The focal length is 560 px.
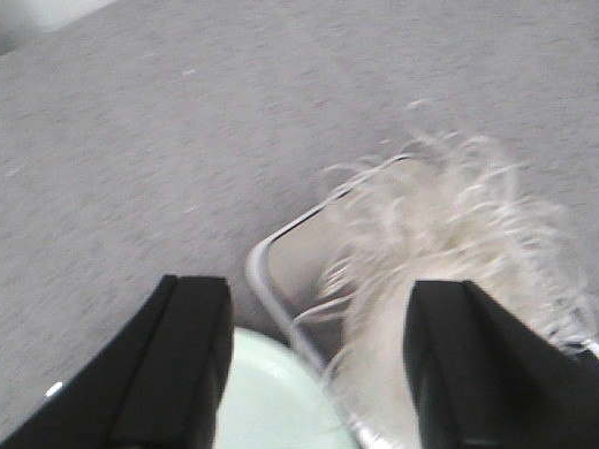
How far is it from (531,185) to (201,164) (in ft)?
0.80

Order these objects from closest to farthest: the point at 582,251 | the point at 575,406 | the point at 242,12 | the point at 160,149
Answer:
the point at 575,406
the point at 582,251
the point at 160,149
the point at 242,12

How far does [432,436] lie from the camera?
85 millimetres

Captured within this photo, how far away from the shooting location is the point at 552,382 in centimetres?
7.7

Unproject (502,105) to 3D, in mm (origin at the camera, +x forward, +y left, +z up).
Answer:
(433, -159, 93)

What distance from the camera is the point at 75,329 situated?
0.38 metres

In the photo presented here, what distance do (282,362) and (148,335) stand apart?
260mm

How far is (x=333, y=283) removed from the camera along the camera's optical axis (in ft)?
1.13

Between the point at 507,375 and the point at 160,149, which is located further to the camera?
the point at 160,149

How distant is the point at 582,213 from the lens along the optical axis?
0.40 metres

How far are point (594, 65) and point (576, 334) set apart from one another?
0.23 m

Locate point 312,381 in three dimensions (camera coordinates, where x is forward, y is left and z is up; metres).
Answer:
(0.340, -0.008, -0.092)

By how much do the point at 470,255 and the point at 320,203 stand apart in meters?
0.13

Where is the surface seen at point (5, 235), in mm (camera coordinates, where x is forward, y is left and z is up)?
(404, 203, -7)

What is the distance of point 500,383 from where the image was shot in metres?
0.08

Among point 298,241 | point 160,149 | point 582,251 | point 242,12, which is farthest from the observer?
point 242,12

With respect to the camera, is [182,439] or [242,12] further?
[242,12]

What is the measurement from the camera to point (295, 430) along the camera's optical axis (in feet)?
1.12

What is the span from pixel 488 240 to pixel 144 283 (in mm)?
224

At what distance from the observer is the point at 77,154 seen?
16.84 inches

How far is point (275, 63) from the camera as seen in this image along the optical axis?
456mm

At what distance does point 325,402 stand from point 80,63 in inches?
12.93

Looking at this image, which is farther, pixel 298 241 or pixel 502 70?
pixel 502 70
